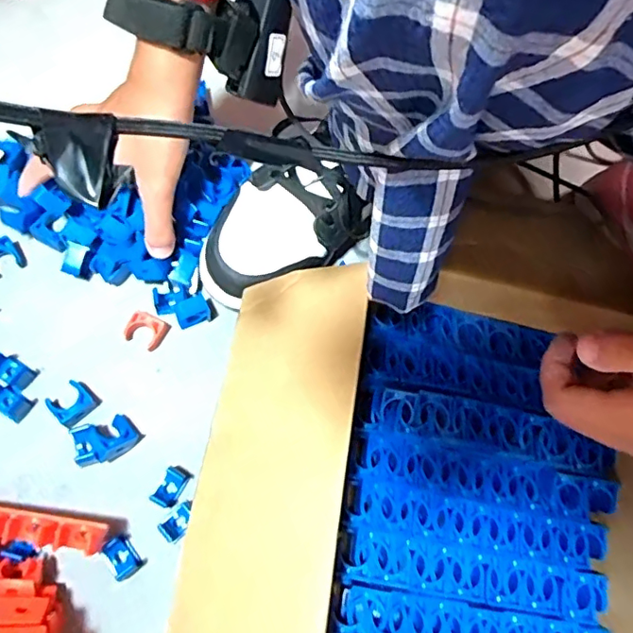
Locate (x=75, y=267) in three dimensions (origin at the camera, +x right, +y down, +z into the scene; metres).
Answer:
(-0.180, -0.036, 0.403)

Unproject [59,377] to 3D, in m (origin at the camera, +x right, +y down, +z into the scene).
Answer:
(-0.187, 0.044, 0.394)

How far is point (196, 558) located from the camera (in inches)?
12.61

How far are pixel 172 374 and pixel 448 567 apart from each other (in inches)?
9.29

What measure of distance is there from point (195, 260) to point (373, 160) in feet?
0.79

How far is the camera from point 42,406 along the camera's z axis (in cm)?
38.2

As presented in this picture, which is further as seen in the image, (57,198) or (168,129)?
(57,198)

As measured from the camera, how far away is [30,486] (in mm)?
364

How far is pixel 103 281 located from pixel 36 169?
0.09 metres

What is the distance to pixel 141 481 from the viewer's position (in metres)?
0.38

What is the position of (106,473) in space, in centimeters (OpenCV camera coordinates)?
(-14.6, 10.9, 37.6)

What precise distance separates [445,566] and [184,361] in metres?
0.23

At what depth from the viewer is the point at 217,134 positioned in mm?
181

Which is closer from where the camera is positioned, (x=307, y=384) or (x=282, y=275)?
(x=307, y=384)

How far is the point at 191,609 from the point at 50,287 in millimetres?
255

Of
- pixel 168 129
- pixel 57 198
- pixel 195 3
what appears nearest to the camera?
pixel 168 129

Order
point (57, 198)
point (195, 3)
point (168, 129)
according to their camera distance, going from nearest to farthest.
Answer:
point (168, 129) → point (195, 3) → point (57, 198)

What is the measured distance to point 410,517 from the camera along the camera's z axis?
1.197 ft

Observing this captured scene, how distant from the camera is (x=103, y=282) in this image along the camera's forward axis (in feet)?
1.38

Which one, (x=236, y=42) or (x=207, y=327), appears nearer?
(x=236, y=42)

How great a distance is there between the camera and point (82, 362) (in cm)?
40.0

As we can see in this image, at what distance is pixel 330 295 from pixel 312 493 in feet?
0.41

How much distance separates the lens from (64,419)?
0.37m
